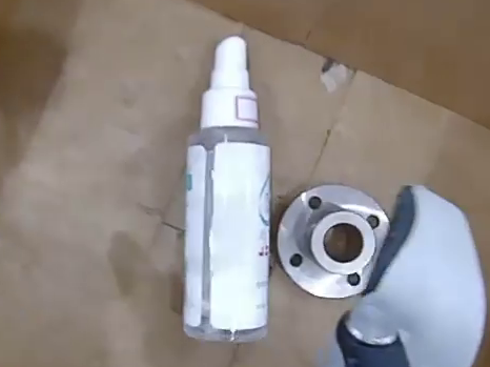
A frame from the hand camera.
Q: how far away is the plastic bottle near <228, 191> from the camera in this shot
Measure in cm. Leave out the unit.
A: 22.1
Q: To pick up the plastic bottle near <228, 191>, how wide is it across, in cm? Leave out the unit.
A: 3.7
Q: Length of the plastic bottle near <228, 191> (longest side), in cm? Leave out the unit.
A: 14.1
